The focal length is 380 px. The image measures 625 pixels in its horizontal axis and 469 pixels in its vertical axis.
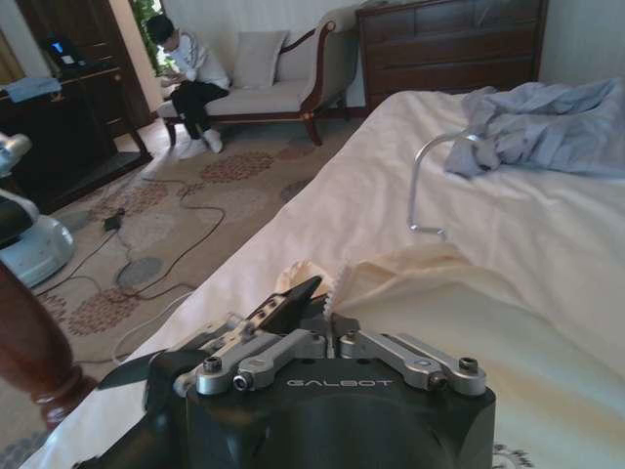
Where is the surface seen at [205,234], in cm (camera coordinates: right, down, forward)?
(-55.9, -1.1, 208.4)

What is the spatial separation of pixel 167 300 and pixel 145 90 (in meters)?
3.673

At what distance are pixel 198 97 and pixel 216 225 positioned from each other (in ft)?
5.004

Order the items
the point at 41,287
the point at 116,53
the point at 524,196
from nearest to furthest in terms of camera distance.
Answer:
the point at 524,196 → the point at 41,287 → the point at 116,53

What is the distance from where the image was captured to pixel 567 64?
2672 millimetres

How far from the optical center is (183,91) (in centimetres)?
308.0

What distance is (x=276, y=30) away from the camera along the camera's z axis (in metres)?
3.400

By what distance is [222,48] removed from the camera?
372.2 cm

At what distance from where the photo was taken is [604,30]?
98.54 inches

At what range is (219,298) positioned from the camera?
1.919 feet

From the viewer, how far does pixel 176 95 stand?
3072 millimetres

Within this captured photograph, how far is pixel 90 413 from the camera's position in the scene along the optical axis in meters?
0.432

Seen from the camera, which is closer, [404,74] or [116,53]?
[404,74]

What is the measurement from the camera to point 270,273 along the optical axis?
619mm

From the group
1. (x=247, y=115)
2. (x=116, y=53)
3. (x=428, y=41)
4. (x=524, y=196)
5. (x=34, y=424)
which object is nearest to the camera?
(x=524, y=196)

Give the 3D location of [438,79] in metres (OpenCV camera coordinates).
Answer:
(0.903, -1.089, 2.631)

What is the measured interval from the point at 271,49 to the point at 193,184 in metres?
1.487

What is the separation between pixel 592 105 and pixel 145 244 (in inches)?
79.37

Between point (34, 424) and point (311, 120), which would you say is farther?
point (311, 120)

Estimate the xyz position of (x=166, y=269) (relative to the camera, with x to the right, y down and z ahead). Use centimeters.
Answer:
(-69.1, 15.7, 186.0)

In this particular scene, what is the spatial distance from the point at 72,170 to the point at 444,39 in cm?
297.6

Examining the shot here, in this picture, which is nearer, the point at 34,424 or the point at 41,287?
the point at 34,424

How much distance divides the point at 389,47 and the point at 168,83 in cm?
186.6
